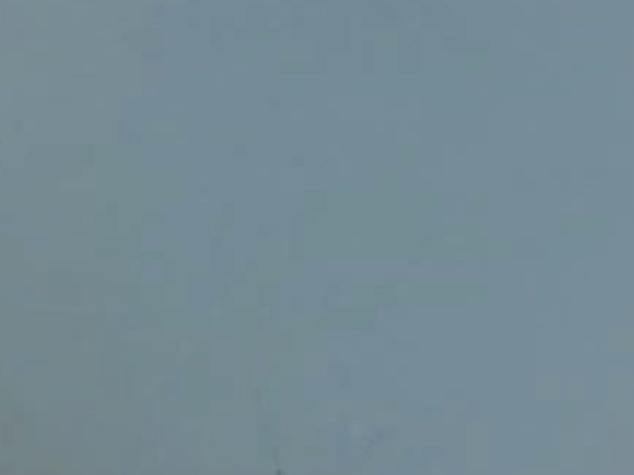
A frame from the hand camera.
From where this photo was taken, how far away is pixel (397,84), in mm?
621
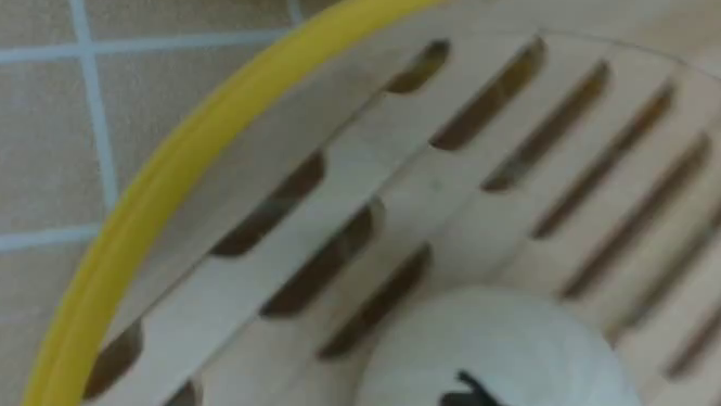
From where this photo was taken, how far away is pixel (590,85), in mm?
216
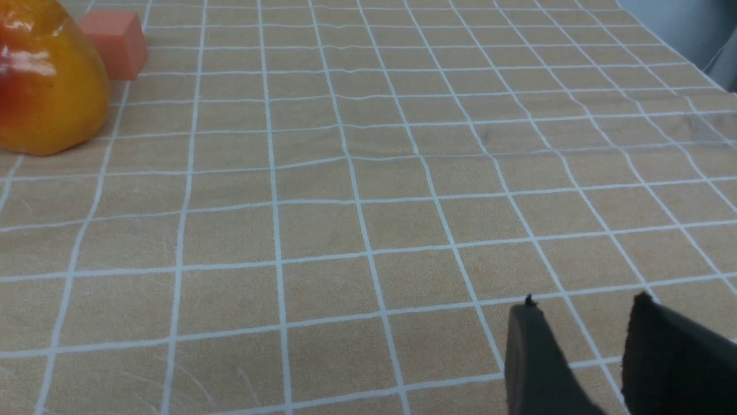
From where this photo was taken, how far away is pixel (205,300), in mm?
250
